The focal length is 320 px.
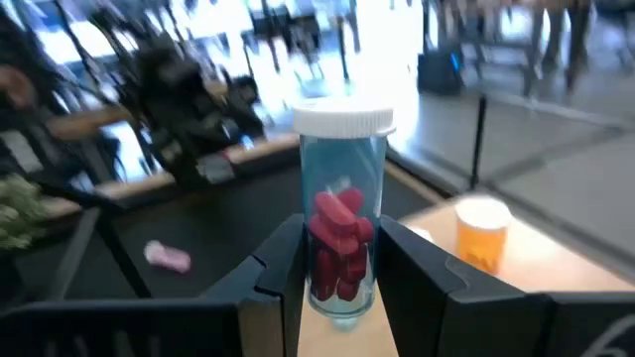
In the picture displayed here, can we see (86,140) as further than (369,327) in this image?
Yes

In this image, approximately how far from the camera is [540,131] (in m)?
2.282

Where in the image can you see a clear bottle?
(342,213)

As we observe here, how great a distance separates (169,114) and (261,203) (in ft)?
0.681

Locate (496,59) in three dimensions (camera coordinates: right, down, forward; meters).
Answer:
(1.686, -1.085, 2.967)

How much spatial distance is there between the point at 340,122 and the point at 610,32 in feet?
13.812

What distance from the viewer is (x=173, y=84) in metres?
0.418

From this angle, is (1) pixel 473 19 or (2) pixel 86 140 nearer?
(2) pixel 86 140

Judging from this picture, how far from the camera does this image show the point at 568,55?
8.687 ft

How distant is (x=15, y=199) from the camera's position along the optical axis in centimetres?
39.2

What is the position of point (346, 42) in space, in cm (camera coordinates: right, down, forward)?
(35.5, -150.5, 359.0)

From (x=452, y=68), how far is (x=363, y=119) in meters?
3.245

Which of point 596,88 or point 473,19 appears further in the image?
point 473,19

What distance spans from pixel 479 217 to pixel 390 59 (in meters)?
3.777

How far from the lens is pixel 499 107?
9.009 ft

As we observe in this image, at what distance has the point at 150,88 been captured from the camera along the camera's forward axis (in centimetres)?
45.4

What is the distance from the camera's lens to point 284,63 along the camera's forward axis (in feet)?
11.500

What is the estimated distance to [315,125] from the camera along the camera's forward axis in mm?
81
